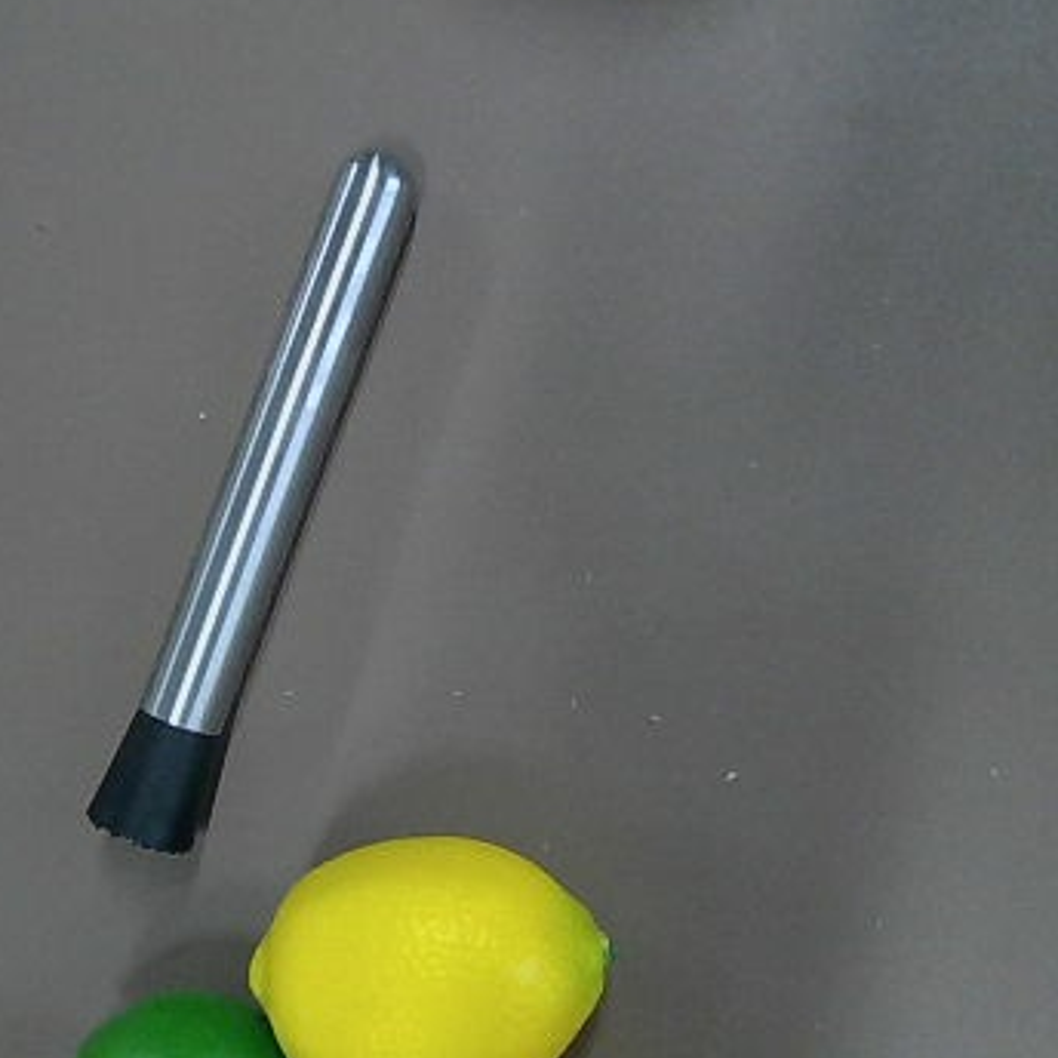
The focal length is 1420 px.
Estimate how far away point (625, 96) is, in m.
0.398
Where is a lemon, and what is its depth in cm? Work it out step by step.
Location: (422, 973)
Opposite edges: (285, 1046), (571, 895)
Apparent size = √((571 - 285)² + (1046 - 895)²) = 323 px
Actual size ≈ 8.0 cm
Distance = focal length · actual size / apparent size = 1420 · 8.0 / 323 = 35.2 cm
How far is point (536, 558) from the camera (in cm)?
39.6
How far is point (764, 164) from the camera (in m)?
0.385
